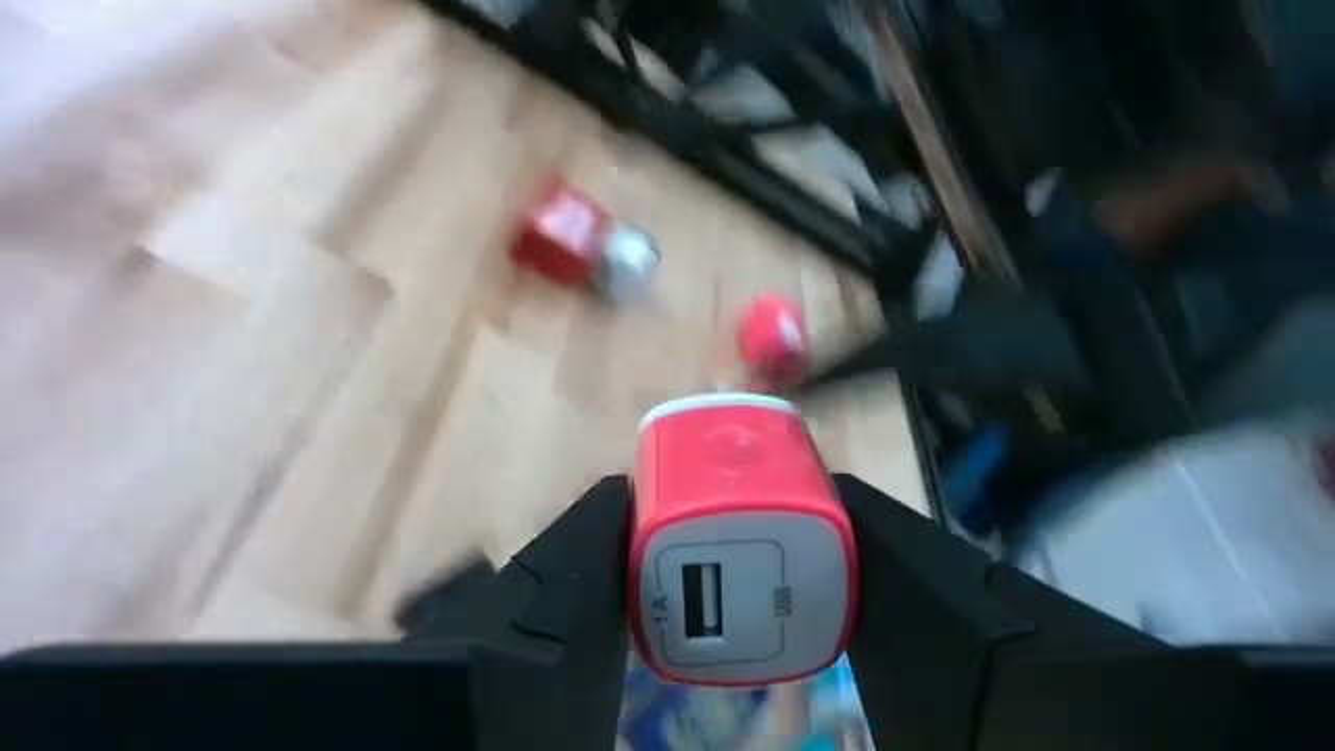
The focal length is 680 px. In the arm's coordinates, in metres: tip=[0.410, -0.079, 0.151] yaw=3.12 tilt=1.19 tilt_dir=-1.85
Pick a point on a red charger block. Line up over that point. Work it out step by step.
Red charger block: pixel (739, 537)
Going straight down, the gripper lands at: (736, 500)
Error right in the image ~ -0.014 m
Error up in the image ~ -0.019 m
Image right, in the arm's axes = (cos(yaw), sin(yaw)) = (cos(3.12), sin(3.12)) = (-1.000, 0.022)
Image up, in the arm's axes = (-sin(yaw), cos(yaw)) = (-0.022, -1.000)
Move = error right * image right + error up * image up = -0.014 * (-1.000, 0.022) + (-0.019) * (-0.022, -1.000) = (0.014, 0.019) m
New position = tip + move = (0.410, -0.079) + (0.014, 0.019) = (0.424, -0.060) m
Length of the move = sqrt(0.014**2 + 0.019**2) = 0.024 m
Lined up to begin with (within 0.02 m)? 0.024 >= 0.02, so no
